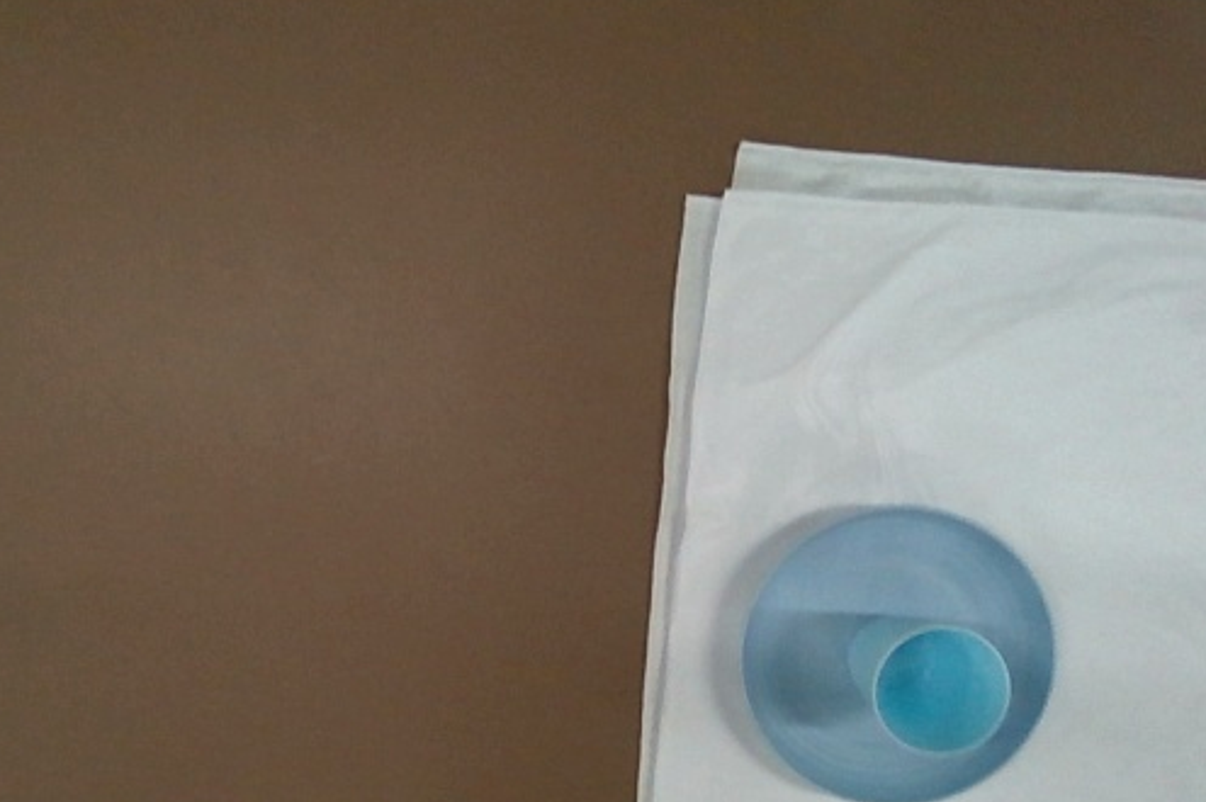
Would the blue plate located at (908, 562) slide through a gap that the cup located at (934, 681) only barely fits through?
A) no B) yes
A) no
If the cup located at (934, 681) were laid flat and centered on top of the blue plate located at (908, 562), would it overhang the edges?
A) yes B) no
B) no
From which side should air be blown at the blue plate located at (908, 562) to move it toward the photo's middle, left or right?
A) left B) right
B) right
